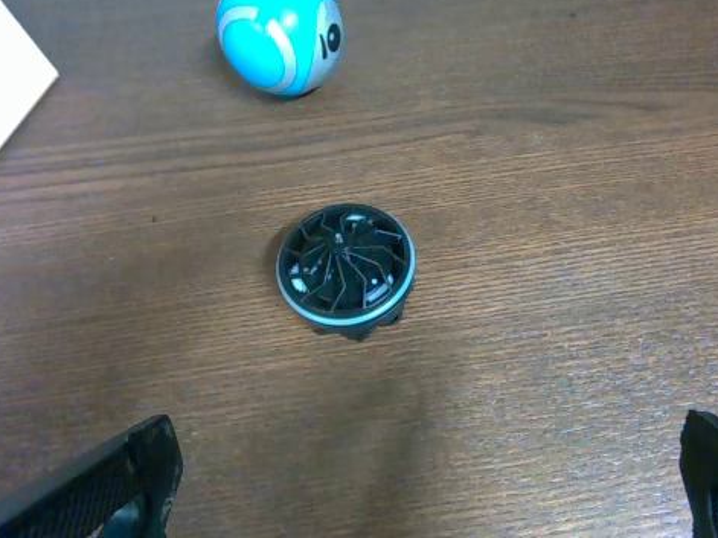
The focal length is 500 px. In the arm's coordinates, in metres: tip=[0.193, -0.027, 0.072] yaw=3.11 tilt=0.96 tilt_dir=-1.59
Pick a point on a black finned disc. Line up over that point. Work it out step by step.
Black finned disc: at (345, 272)
Spot straight below the gripper: (421, 490)
Error right in the image ≈ -0.028 m
Error up in the image ≈ 0.072 m
Image right, in the arm's axes = (cos(yaw), sin(yaw)) = (cos(3.11), sin(3.11)) = (-1.000, 0.032)
Image up, in the arm's axes = (-sin(yaw), cos(yaw)) = (-0.032, -1.000)
Move = error right × image right + error up × image up = -0.028 × (-1.000, 0.032) + 0.072 × (-0.032, -1.000) = (0.026, -0.073) m
New position = tip + move = (0.193, -0.027) + (0.026, -0.073) = (0.219, -0.100) m
Length of the move = √(0.026² + (-0.073)²) = 0.077 m
Lined up to begin with (within 0.02 m)? 0.077 ≥ 0.02, so no
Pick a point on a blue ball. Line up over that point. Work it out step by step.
Blue ball: at (279, 25)
Spot straight below the gripper: (421, 490)
Error right in the image ≈ -0.062 m
Error up in the image ≈ 0.183 m
Image right, in the arm's axes = (cos(yaw), sin(yaw)) = (cos(3.11), sin(3.11)) = (-1.000, 0.032)
Image up, in the arm's axes = (-sin(yaw), cos(yaw)) = (-0.032, -1.000)
Move = error right × image right + error up × image up = -0.062 × (-1.000, 0.032) + 0.183 × (-0.032, -1.000) = (0.056, -0.185) m
New position = tip + move = (0.193, -0.027) + (0.056, -0.185) = (0.249, -0.212) m
Length of the move = √(0.056² + (-0.185)²) = 0.193 m
Lined up to begin with (within 0.02 m)? 0.193 ≥ 0.02, so no
